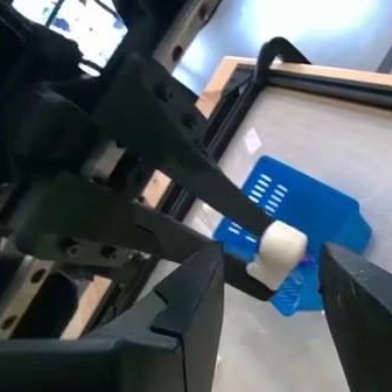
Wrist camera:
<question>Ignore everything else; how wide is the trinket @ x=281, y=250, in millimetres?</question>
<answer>13 mm</answer>
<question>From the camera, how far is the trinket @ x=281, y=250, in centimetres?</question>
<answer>11.1 cm</answer>
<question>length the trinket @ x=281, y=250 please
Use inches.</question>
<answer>0.8 in</answer>
